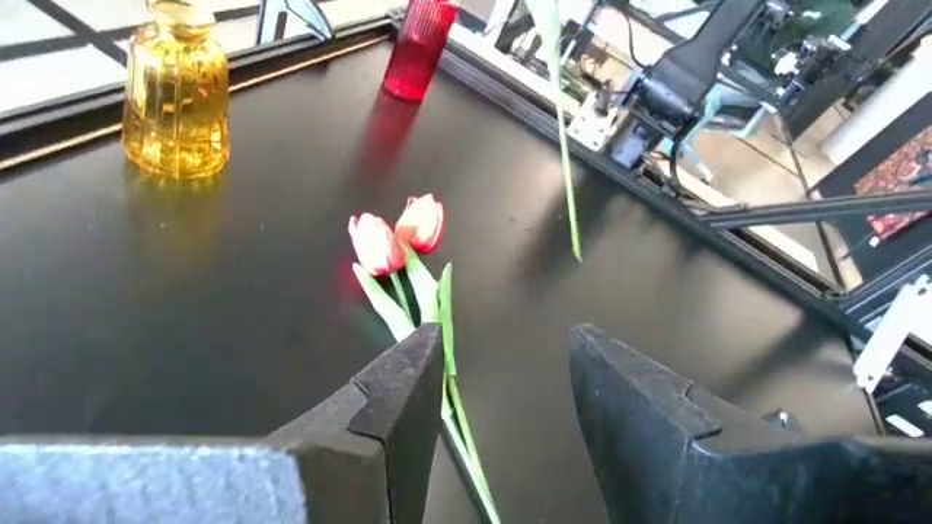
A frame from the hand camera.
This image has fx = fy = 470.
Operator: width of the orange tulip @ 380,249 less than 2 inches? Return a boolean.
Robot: True
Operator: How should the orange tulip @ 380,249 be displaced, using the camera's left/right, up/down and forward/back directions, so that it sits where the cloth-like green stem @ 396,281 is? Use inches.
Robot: Right: 0.4 inches, down: 0.9 inches, forward: 0.5 inches.
